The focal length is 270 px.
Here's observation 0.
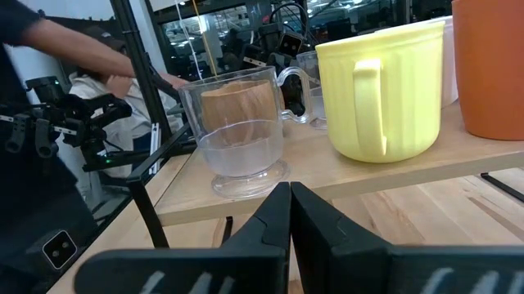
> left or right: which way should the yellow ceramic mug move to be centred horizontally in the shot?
left
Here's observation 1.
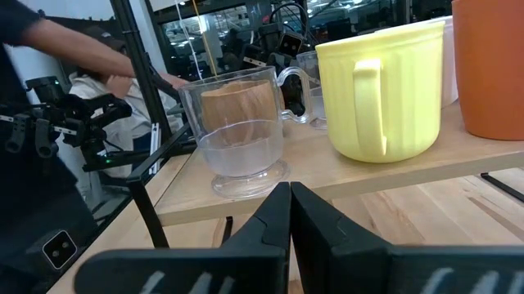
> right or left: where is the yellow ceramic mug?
right
